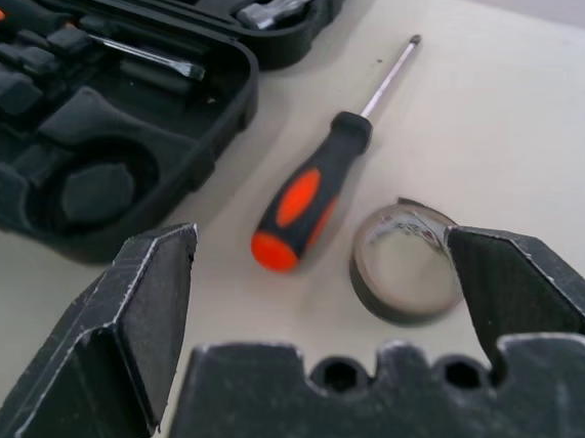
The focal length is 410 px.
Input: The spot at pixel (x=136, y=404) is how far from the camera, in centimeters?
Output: 6.5 cm
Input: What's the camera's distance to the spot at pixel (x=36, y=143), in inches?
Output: 7.7 in
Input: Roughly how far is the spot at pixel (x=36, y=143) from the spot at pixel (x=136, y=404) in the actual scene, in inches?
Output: 6.9 in
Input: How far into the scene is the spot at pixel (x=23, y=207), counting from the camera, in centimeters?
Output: 17.0 cm
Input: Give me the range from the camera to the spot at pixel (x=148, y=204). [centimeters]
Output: 16.7 cm
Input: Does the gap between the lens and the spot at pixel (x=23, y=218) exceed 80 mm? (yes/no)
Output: yes
